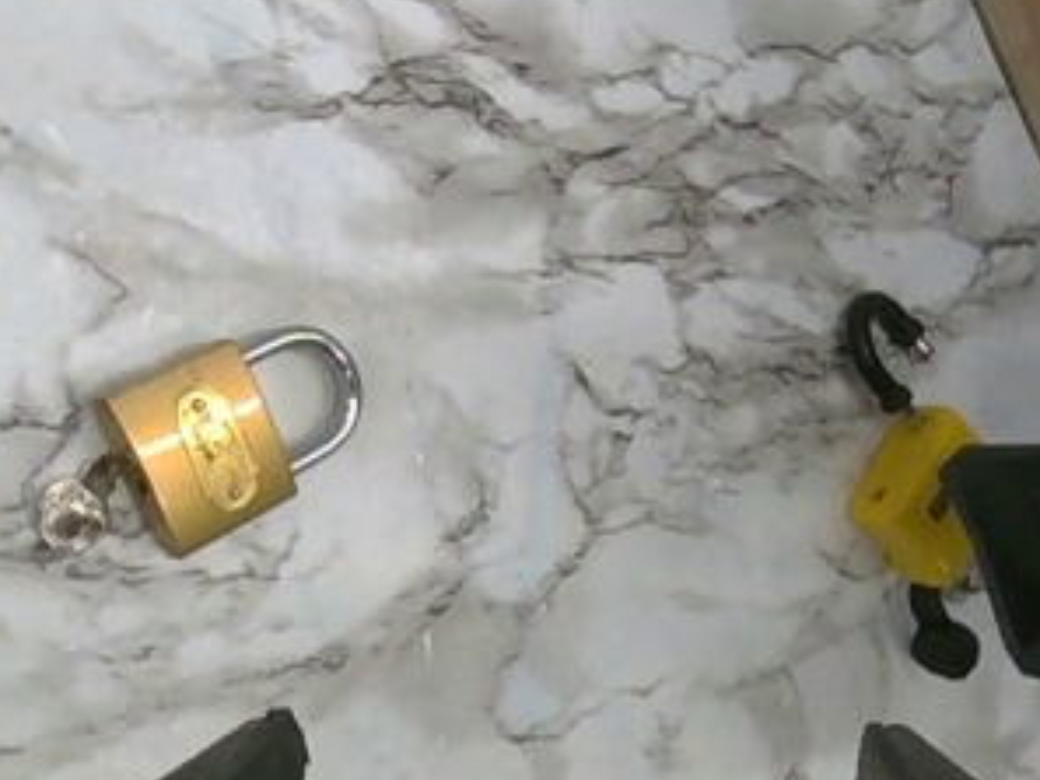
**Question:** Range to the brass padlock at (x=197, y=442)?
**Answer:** 28.0 cm.

